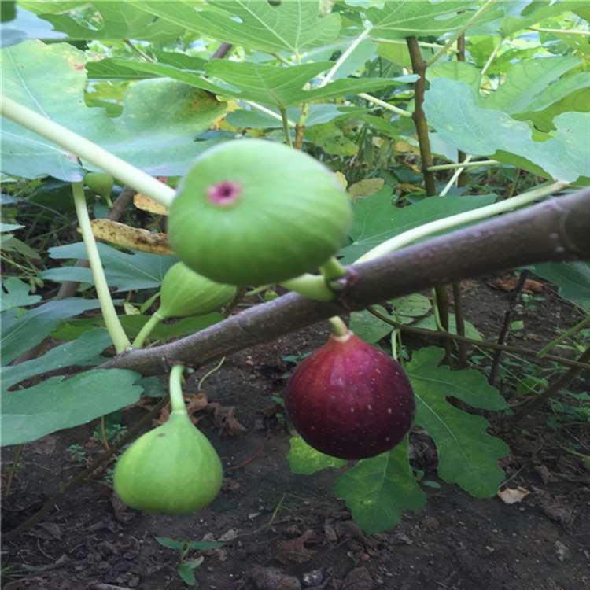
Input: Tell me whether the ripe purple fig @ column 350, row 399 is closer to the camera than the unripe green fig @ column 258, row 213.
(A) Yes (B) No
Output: B
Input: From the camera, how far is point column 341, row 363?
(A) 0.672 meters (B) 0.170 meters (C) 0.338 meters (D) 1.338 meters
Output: C
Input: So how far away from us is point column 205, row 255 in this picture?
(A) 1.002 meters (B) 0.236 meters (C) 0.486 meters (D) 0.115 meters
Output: B
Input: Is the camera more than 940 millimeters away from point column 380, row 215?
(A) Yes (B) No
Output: B
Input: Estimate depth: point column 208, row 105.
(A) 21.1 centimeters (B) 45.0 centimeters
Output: B
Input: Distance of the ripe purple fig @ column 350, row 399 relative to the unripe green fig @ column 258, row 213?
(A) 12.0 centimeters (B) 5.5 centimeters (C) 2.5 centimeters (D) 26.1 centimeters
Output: A
